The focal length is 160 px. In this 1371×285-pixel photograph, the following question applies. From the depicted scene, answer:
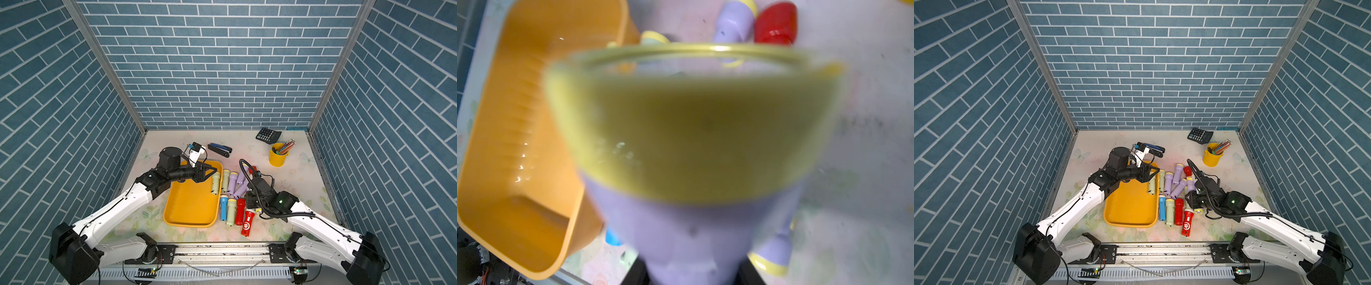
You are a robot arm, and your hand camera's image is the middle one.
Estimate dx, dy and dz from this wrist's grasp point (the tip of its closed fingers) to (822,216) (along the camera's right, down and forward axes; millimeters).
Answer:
(150, 20, 83)

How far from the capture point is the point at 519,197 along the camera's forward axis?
0.30 metres

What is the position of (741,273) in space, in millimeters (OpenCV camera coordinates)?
(21, 46, 62)

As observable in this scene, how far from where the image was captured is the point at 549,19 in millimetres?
280

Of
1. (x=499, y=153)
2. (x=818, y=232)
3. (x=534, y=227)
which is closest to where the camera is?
(x=818, y=232)

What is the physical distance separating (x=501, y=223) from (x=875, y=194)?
0.50m

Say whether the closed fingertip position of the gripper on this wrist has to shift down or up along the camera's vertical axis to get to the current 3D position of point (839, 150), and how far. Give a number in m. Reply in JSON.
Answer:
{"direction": "up", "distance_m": 0.048}

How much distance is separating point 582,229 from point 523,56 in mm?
304

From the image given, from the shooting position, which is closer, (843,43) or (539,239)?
(843,43)

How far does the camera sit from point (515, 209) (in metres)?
0.28

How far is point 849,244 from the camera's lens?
0.554 ft

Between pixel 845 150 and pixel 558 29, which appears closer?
pixel 845 150

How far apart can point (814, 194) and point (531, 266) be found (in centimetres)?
34.4

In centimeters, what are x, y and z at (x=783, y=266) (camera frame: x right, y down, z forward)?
(8.8, 10.2, 14.8)

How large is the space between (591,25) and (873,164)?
0.44 m

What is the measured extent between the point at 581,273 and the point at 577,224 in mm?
132

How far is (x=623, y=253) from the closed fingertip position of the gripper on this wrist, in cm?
19.6

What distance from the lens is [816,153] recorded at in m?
0.18

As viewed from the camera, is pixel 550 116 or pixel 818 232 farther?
pixel 550 116

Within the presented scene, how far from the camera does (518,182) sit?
0.30m

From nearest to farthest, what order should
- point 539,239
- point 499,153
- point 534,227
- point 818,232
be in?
point 818,232 → point 539,239 → point 534,227 → point 499,153

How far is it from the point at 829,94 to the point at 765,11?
0.383ft

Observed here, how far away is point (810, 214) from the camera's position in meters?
0.18

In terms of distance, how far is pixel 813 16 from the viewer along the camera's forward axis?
0.21 m

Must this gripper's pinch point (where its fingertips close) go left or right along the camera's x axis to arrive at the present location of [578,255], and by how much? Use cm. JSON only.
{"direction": "left", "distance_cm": 17.6}

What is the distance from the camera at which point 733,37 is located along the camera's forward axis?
194mm

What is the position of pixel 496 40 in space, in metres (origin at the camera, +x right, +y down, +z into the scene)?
(-0.304, -0.159, 0.256)
